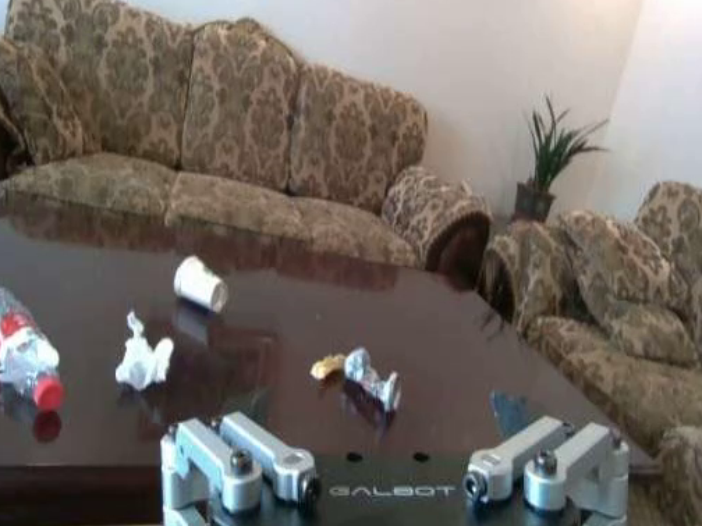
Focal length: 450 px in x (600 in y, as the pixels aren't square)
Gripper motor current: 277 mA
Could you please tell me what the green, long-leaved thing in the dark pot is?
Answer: A potted plant.
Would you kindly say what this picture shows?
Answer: It shows a living room with patterned seating and a shiny dark table with litter on it, seen from a robot's gripper camera.
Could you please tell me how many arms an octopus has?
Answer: Eight arms.
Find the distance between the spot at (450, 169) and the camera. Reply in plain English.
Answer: 3.04m, roughly.
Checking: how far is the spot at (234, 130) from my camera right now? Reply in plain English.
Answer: Around 2.29m.
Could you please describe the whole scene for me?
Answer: A dark, glossy table holds a few pieces of litter, including a plastic bottle, a paper cup, a crumpled tissue and some crumpled wrappers. Behind it are a patterned sofa, a matching armchair-style seat and a potted plant against pale walls. Part of a robot gripper is visible at the bottom of the picture.
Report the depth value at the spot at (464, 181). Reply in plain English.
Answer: 3.05m.
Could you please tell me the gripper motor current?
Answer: The gripper motor current is 277 mA.
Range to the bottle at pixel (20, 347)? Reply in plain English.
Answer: Somewhere near 0.67m.
